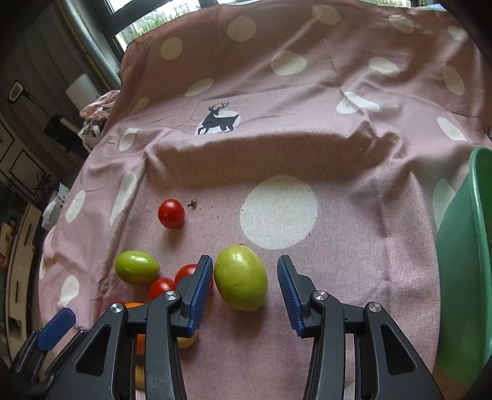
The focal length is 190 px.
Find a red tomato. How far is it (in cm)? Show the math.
Location: (171, 211)
Edge pixels: (171, 198), (171, 228)
Span in pixels = 228 − 198 = 30 px
True span ≈ 2.8 cm
Depth = focal length × true span / span in pixels = 190 × 2.8 / 30 = 17.7 cm
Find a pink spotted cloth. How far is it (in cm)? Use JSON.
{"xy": [354, 111], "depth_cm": 16.6}
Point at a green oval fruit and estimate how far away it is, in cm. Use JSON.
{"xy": [240, 274], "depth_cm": 10.8}
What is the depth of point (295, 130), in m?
0.16
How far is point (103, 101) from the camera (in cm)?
44.0
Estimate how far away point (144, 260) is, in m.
0.14
